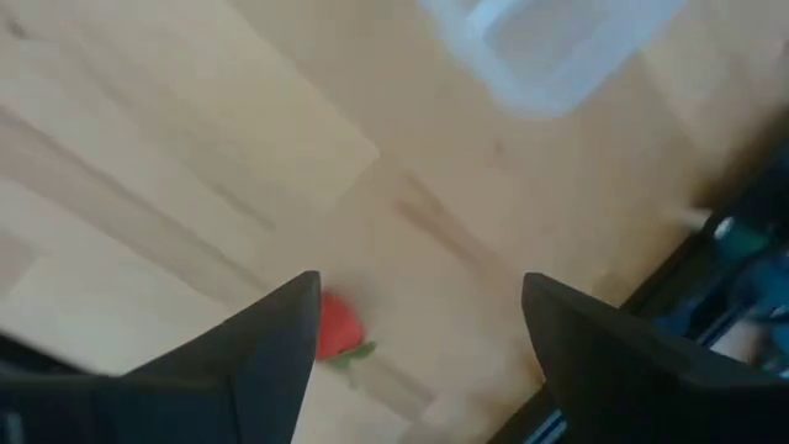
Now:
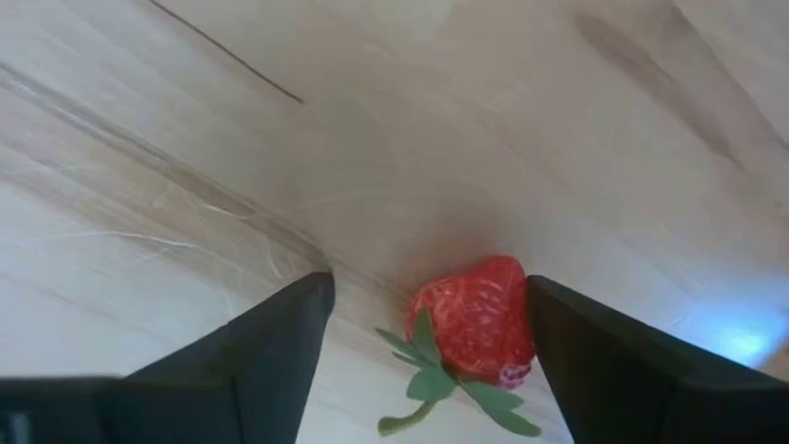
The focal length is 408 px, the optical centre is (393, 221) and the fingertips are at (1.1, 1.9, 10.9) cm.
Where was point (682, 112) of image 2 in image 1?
[450, 245]
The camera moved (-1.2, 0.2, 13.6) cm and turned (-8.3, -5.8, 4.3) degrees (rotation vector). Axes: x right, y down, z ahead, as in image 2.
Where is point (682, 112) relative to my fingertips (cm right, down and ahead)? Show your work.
Match in image 1: (450, 245)
Lens distortion: small
Corrected for the turn = (450, 245) rotated by (8.3, 5.8, -4.3) degrees = (493, 180)
Shift in x = 493 - 682 = -189 px
Pixels from centre = 493 - 393 = 100 px
Depth = (focal length × move right - pixels from centre × move ahead) / shift = (408 × (-1.2) - 100 × 13.6) / (-189) = (-489.6 - 1360) / (-189) = -1849.6 / (-189) = 9.8 cm
Right of the camera = (x - centre x) × depth / focal length = (682 - 393) × 9.8 / 408 = 6.9 cm
Down from the camera = (y - centre y) × depth / focal length = (112 - 221) × 9.8 / 408 = -2.6 cm
From the fingertips = (right, down, depth) - fingertips = (6.9, -2.6, 9.8) - (1.1, 1.9, 10.9) = (5.8, -4.5, -1.1) cm
Between the fingers? no
